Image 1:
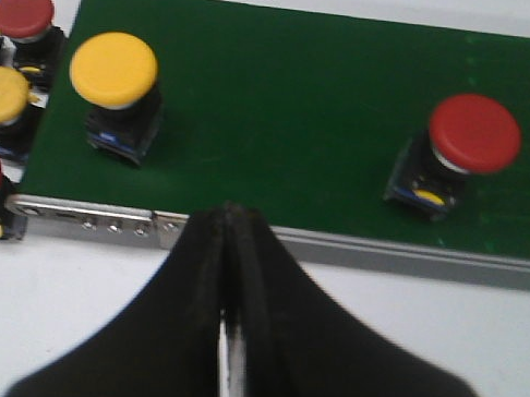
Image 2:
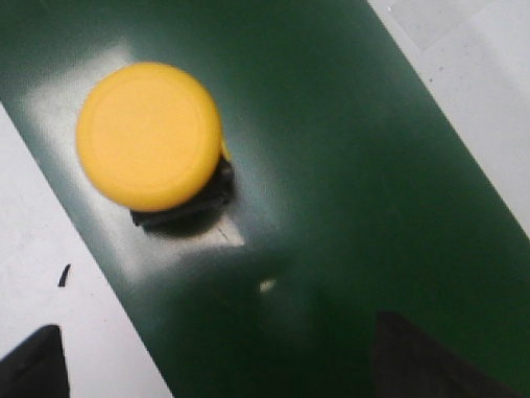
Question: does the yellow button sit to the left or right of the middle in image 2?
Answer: Left.

